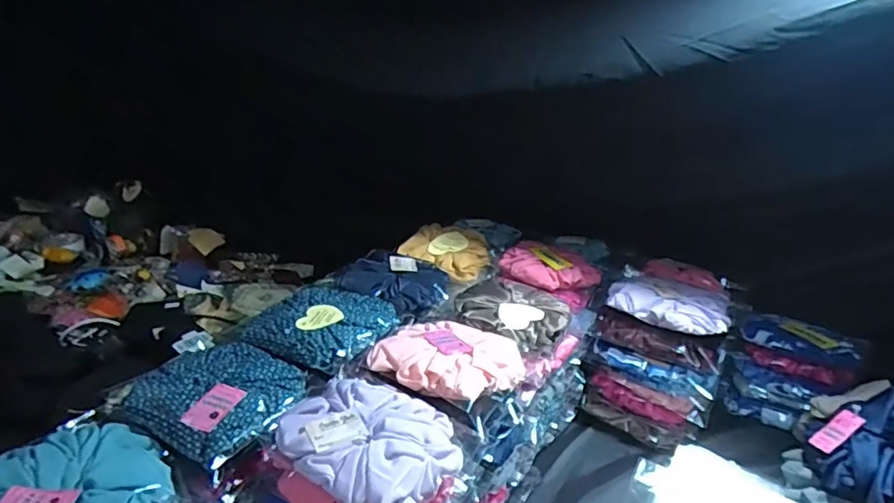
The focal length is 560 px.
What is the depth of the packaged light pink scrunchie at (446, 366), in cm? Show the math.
Opposite edges: (377, 341), (519, 383)
Real span ~ 13.3 cm
Span in pixels = sqrt((519 - 377)**2 + (383 - 341)**2) = 148 px
Depth = focal length * real span / span in pixels = 560 * 13.3 / 148 = 50.3 cm
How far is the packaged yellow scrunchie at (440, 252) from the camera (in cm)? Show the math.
Opposite edges: (416, 232), (487, 267)
Real span ~ 10.7 cm
Span in pixels = sqrt((487 - 416)**2 + (267 - 232)**2) = 79 px
Depth = focal length * real span / span in pixels = 560 * 10.7 / 79 = 75.8 cm
